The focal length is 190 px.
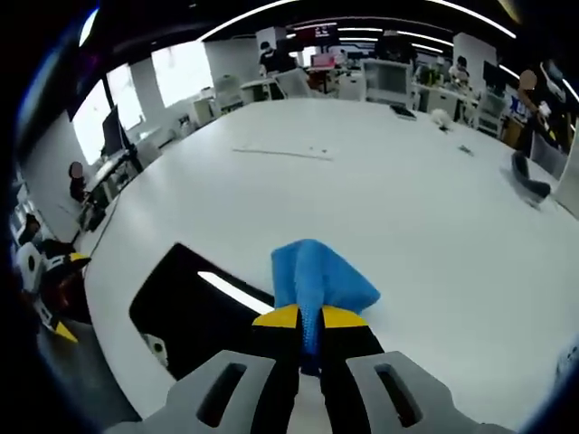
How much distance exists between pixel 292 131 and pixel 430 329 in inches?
22.20

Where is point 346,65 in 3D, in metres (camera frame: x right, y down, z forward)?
(1.308, -4.628, 4.153)

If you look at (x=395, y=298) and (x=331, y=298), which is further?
(x=395, y=298)

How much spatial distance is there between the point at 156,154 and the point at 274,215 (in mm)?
2174

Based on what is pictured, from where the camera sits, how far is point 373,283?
196 millimetres

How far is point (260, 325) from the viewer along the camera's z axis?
83 millimetres

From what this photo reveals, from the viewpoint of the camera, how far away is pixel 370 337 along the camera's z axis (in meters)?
0.069

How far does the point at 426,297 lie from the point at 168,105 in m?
5.483

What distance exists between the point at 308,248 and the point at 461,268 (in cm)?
21.6

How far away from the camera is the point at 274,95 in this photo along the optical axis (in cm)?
330.1

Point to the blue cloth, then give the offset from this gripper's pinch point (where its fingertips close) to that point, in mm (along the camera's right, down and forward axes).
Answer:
(318, 279), offset (0, -18, -11)

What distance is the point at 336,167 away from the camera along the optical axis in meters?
0.358

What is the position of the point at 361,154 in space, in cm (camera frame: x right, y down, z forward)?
(13.0, -14.8, 38.7)

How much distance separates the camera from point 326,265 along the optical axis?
129 mm

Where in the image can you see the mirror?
(194, 309)

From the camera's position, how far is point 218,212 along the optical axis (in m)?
0.311

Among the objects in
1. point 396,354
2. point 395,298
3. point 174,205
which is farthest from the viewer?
point 174,205

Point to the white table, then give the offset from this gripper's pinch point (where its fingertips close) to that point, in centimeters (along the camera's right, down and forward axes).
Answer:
(389, 190), offset (13.6, -10.8, 16.9)

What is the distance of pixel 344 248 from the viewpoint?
233 millimetres

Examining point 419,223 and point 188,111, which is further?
point 188,111
